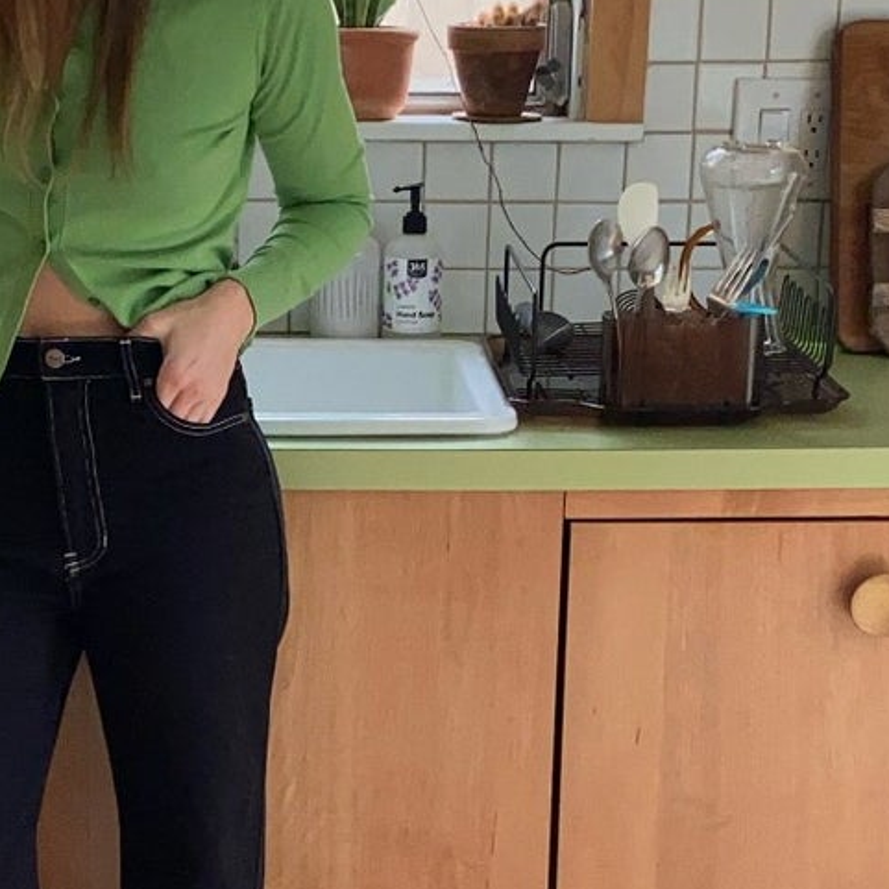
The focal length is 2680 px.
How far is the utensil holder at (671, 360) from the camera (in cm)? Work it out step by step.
Edge pixels: (602, 361), (759, 361)
Physical size ≈ 14.1 cm
Apparent size = 759 − 602 = 157 px
Depth = focal length × physical size ÷ apparent size = 2680 × 14.1 ÷ 157 = 240.7 cm
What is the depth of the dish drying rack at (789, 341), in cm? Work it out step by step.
Edge pixels: (493, 330), (832, 328)
Physical size ≈ 30.6 cm
Apparent size = √((832 − 493)² + (330 − 328)²) = 339 px
Depth = focal length × physical size ÷ apparent size = 2680 × 30.6 ÷ 339 = 241.9 cm
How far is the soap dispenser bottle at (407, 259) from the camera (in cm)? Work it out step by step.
Edge pixels: (414, 181), (414, 337)
Physical size ≈ 16.1 cm
Apparent size = 337 − 181 = 156 px
Depth = focal length × physical size ÷ apparent size = 2680 × 16.1 ÷ 156 = 276.6 cm
